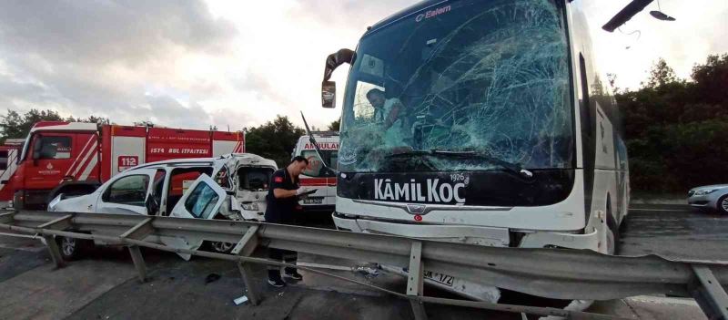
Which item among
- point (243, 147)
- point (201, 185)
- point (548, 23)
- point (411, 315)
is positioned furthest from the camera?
point (243, 147)

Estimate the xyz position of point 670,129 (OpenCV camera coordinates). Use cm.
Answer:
(1328, -134, 1722)

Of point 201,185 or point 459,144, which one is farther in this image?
point 201,185

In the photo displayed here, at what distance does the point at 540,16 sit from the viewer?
10.1 ft

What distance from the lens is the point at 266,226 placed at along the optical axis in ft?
12.8

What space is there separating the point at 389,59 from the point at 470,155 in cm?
134

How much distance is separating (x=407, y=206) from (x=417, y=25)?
1697 millimetres

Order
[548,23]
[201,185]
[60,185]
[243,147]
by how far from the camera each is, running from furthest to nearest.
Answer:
1. [243,147]
2. [60,185]
3. [201,185]
4. [548,23]

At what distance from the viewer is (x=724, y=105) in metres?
18.5

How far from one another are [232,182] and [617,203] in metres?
5.44

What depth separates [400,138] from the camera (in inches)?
140

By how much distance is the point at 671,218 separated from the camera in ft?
36.0

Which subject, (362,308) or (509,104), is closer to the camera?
(509,104)

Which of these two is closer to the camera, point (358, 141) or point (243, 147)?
point (358, 141)

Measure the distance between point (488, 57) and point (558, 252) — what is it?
1.59 meters

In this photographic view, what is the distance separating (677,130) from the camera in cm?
1677

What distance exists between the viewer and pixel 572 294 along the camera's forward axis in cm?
261

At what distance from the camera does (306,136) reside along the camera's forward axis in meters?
10.3

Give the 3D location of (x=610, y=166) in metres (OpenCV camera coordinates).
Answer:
(2.69, 0.07, 4.33)

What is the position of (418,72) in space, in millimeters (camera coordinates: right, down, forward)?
(489, -790, 3588)

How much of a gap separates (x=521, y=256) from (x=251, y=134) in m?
34.0

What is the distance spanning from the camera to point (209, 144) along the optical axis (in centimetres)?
1366

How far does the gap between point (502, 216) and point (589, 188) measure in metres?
0.66
